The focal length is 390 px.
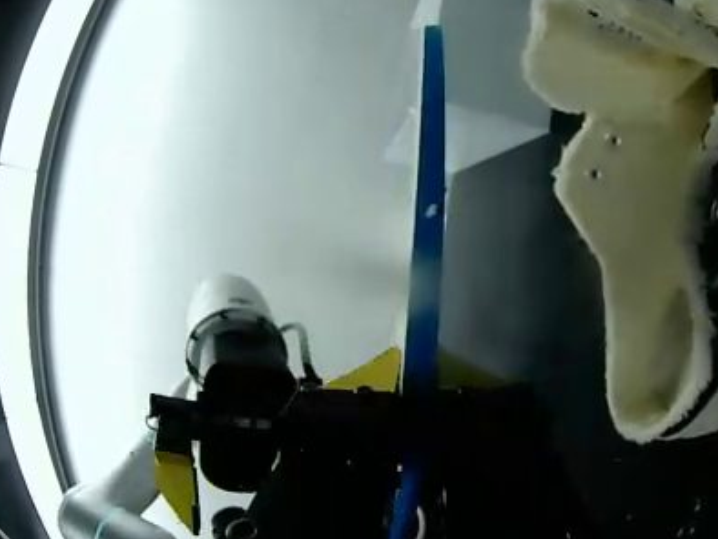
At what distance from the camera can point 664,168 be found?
122 mm

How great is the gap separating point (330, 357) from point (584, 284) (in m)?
1.457

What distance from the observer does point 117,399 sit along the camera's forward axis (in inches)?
64.38

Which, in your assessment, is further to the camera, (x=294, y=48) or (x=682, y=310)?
(x=294, y=48)

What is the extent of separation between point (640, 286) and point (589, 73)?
0.100 metres

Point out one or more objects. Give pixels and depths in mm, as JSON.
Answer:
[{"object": "fleece-lined shoe", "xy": [709, 184], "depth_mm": 72}]

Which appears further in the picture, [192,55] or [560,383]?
[192,55]

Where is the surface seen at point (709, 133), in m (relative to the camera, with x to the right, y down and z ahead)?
(0.096, -0.034, 0.068)

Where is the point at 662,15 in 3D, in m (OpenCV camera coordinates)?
(0.076, -0.063, 0.059)

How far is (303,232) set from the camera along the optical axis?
1571 millimetres

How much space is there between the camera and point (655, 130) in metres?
0.120

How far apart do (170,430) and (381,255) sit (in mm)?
1411

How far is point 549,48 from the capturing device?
12.0 cm

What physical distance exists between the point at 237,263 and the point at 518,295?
1380 millimetres

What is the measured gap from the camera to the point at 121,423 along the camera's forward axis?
1.645 metres

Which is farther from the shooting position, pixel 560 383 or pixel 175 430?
pixel 560 383

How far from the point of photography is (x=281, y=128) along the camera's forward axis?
150.8cm

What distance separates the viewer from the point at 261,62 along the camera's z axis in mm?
1461
